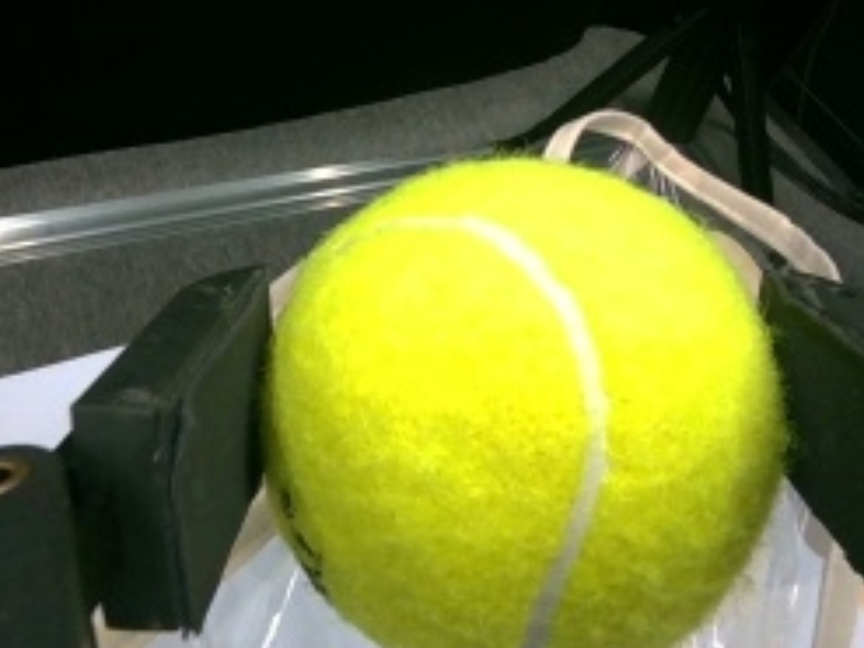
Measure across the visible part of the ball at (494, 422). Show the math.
True size ≈ 5.9 cm
Edges: (267, 422), (785, 422)
Size in pixels = 785 - 267 = 518 px
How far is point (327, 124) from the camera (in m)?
1.426
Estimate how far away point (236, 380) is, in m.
0.083
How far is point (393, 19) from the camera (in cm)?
123.7
